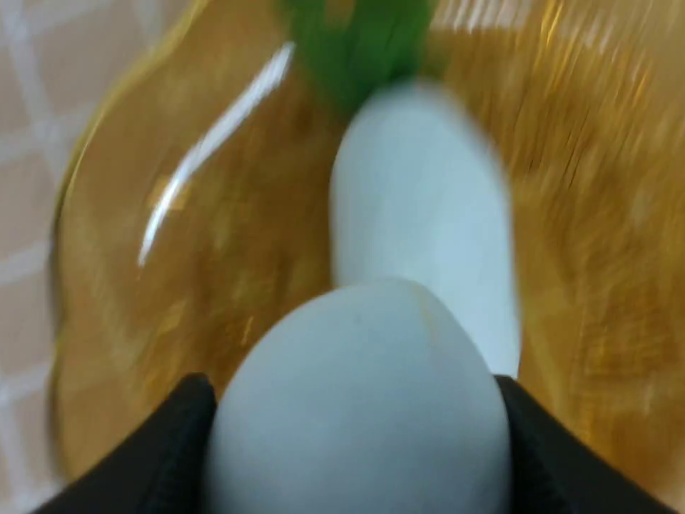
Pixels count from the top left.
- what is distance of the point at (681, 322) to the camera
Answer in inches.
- Looks like 8.7in.
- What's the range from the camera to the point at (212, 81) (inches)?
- Close to 8.6in.
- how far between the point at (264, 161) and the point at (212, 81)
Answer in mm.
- Close to 32mm.
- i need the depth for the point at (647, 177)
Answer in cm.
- About 22.4cm from the camera.
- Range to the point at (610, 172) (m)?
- The camera is 0.225m from the point at (610, 172).
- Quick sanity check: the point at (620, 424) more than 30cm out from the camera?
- No.
